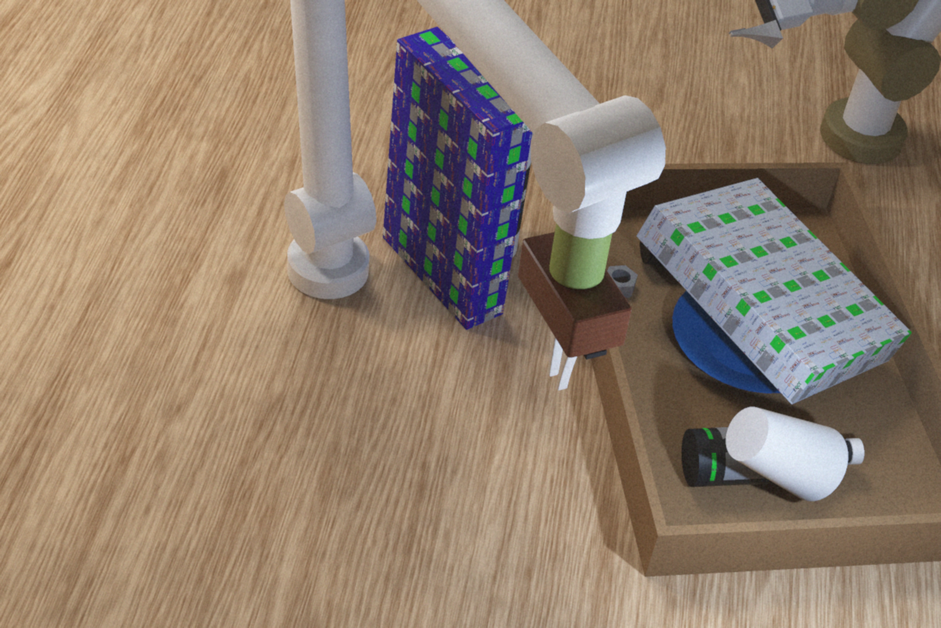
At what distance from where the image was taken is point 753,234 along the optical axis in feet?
5.80

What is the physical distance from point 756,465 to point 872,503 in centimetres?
22.2

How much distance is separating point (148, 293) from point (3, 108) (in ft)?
1.39

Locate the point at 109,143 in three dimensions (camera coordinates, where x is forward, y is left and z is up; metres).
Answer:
(1.976, 0.493, 0.232)

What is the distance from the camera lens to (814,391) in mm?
1673

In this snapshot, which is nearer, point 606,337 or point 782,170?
point 606,337

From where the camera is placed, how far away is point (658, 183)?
6.405 feet

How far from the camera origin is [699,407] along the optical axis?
1738mm

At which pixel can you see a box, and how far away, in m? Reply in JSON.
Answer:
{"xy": [773, 287], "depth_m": 1.706}

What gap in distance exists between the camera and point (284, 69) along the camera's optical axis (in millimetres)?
2132

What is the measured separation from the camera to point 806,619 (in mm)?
1544

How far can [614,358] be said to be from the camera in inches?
66.20

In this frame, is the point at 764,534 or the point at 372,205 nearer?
the point at 764,534

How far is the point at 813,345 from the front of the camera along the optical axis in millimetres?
1656

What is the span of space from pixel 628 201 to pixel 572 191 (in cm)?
77.5

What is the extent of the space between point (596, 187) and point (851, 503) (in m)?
0.65

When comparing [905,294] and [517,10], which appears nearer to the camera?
[905,294]

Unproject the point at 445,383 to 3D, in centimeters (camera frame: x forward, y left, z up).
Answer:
(172.9, 3.0, -8.3)
